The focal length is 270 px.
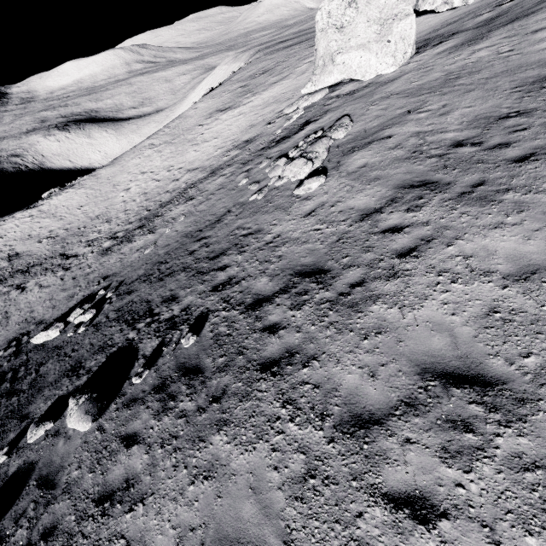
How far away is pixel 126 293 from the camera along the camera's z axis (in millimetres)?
13484

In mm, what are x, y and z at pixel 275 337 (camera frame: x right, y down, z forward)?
(72, 1558, 6602)

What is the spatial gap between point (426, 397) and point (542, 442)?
1.30 metres

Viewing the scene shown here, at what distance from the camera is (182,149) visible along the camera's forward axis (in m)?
32.9

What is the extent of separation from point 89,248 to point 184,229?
14701mm

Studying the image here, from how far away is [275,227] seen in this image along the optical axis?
34.1 feet

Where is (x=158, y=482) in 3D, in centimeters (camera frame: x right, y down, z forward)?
(-219, 400, 522)

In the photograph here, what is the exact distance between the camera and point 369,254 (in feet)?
23.2

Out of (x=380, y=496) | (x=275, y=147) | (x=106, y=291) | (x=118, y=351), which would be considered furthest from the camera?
(x=275, y=147)

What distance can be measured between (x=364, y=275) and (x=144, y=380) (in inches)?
262

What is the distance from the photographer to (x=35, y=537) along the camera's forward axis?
558 cm

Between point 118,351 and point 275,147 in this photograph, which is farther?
point 275,147

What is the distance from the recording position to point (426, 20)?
22.9m

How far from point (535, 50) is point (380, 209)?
1100 centimetres

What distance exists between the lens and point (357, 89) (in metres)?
17.7

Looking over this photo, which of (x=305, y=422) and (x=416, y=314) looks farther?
(x=416, y=314)

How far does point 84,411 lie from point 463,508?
27.9 feet

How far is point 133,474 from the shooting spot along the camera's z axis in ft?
18.4

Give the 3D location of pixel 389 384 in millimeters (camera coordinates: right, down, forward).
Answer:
(1998, 1910, 4684)

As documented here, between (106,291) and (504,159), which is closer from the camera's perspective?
(504,159)

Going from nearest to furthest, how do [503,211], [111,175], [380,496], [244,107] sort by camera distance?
1. [380,496]
2. [503,211]
3. [244,107]
4. [111,175]

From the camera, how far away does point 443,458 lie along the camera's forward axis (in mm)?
3730

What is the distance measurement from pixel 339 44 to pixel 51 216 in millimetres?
38433
